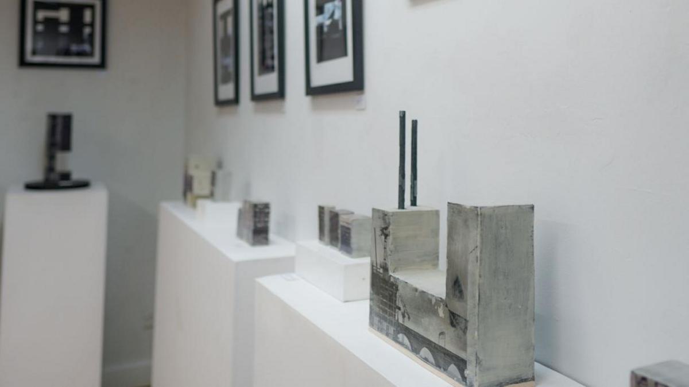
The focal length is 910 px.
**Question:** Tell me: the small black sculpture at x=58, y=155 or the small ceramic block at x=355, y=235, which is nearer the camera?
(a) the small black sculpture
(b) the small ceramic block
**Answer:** b

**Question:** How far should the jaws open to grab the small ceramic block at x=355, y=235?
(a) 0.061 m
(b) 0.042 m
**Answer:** a

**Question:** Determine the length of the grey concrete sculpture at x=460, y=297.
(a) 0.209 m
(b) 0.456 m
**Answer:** b

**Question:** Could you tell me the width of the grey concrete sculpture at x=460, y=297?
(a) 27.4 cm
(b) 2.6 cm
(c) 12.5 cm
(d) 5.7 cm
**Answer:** a

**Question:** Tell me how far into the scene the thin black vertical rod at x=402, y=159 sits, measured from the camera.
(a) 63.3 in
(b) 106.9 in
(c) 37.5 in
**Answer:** a

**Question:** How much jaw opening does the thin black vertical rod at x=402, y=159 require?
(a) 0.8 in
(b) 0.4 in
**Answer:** b

